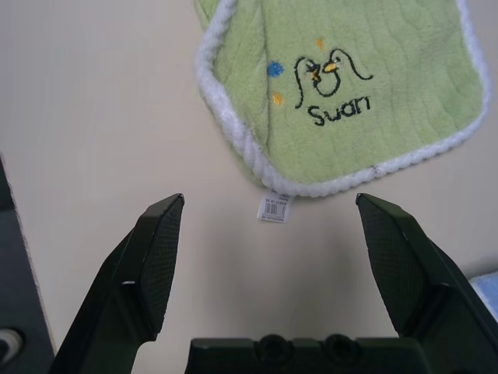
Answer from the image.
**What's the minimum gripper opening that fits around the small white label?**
20 mm

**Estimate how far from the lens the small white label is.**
205 mm

